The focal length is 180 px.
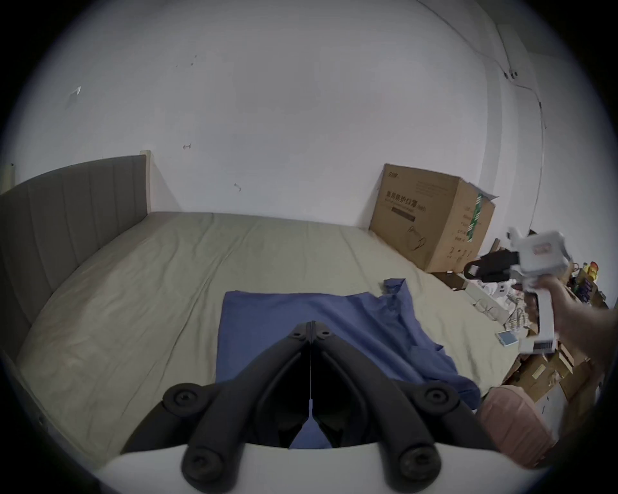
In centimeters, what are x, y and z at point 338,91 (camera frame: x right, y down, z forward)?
(17.5, -93.3, 82.0)

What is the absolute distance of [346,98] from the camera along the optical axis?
0.849 metres

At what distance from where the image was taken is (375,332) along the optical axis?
383 millimetres

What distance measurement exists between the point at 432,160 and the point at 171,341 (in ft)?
5.915

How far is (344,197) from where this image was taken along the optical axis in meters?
1.148

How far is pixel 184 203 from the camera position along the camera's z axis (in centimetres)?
90.2

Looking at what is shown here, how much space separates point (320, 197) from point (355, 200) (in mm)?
254

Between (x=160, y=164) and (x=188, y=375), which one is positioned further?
(x=160, y=164)

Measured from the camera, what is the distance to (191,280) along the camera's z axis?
426 millimetres

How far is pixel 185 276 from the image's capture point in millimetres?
434

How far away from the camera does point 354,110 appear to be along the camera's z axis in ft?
2.941

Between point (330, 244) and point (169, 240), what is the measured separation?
698 millimetres

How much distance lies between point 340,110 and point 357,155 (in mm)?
303

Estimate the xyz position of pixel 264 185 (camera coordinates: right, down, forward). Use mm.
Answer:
(-255, -359, 993)

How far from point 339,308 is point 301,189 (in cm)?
80.1

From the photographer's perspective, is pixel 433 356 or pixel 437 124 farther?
pixel 437 124

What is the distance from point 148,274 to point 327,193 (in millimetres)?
1011

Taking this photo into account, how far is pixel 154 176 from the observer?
773 millimetres

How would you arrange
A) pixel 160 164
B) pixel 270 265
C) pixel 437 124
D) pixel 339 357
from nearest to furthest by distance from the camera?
pixel 339 357
pixel 270 265
pixel 160 164
pixel 437 124

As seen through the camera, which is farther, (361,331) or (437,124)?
(437,124)

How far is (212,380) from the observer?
0.722 ft

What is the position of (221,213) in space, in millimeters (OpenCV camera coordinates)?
(-506, -197, 966)

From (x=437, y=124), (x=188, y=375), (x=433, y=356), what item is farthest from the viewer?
(x=437, y=124)
